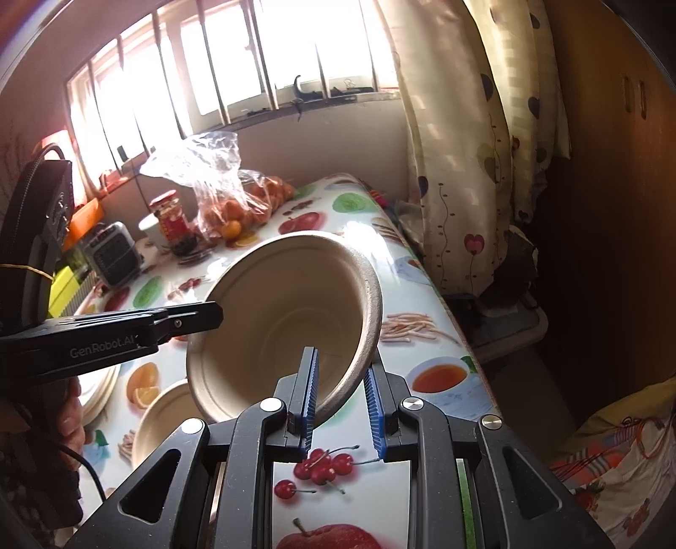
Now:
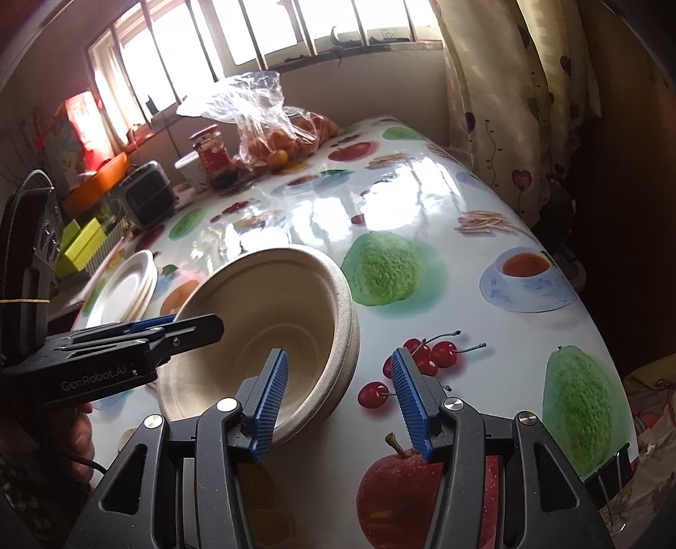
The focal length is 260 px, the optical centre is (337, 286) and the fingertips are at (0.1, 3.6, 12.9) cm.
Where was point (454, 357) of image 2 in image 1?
[350, 467]
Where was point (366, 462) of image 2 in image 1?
[279, 535]
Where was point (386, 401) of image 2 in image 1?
[294, 495]
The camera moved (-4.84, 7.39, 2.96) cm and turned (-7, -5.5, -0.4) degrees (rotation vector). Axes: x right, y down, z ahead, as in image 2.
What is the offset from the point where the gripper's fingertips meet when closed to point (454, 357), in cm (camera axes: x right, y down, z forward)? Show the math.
Match in image 1: (350, 467)
Lens distortion: too large to triangulate
Depth by eye ≈ 15.0 cm
Right of the camera ≈ 7.5 cm
Down from the camera ≈ 4.5 cm
From the fingertips = (right, down, depth) − fingertips = (7.5, 4.5, 15.0) − (0.1, 3.6, 12.9) = (7.4, 0.9, 2.1) cm
If I closed now, would that point be between the fingertips? no
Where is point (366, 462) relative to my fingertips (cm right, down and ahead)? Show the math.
Match in image 1: (279, 535)
Lens distortion: too large to triangulate
Depth by eye ≈ 12.3 cm
Right of the camera ≈ 1.6 cm
Down from the camera ≈ 10.0 cm
From the fingertips = (right, down, depth) − fingertips = (1.6, 10.0, 12.3) − (0.1, 3.6, 12.9) = (1.5, 6.4, -0.6) cm
If I closed now, would that point be between the fingertips? no
